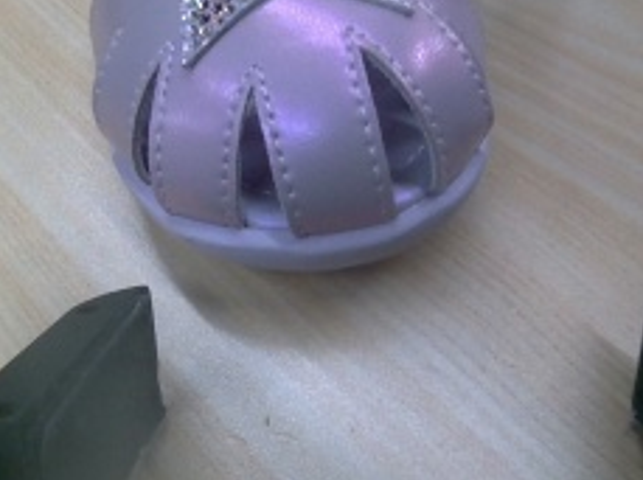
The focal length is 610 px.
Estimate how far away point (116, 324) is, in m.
0.079
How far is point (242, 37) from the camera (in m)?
0.087
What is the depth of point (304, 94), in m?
0.086
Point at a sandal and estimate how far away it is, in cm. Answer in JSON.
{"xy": [293, 108], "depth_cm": 8.6}
